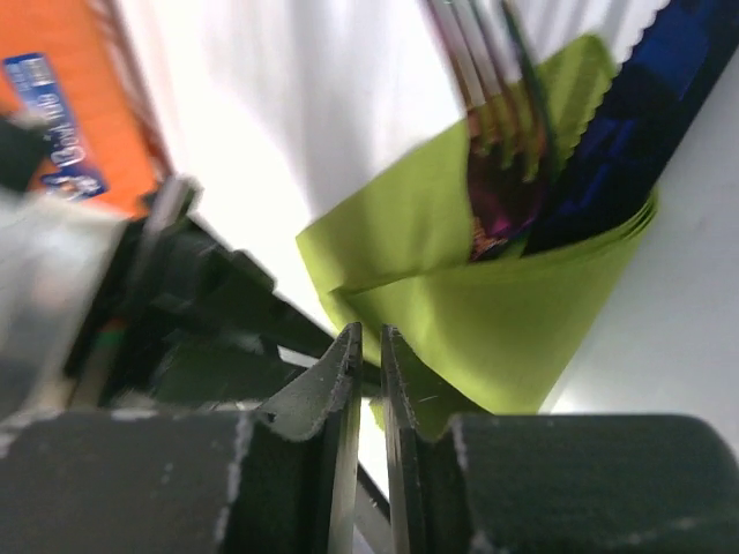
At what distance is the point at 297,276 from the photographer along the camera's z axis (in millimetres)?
296

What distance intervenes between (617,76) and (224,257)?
0.357 feet

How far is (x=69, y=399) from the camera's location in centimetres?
11.8

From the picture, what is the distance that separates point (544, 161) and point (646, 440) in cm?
8.1

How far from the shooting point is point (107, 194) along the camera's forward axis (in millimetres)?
415

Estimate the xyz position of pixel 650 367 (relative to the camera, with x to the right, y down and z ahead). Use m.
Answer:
(0.064, 0.020, 0.104)

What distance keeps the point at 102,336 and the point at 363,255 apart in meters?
0.10

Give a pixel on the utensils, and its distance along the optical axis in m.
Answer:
(508, 151), 0.108 m

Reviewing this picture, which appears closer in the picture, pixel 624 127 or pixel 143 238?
pixel 624 127

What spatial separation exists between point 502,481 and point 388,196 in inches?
5.36

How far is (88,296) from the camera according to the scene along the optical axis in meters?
0.12

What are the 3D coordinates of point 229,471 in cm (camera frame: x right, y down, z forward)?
(-1.1, 1.5, 3.5)

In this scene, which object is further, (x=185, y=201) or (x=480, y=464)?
(x=185, y=201)

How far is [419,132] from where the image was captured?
0.442ft

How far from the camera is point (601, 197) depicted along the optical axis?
0.307ft

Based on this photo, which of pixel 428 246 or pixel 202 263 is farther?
pixel 428 246

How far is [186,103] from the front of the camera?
330mm

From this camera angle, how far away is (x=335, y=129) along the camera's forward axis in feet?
0.57
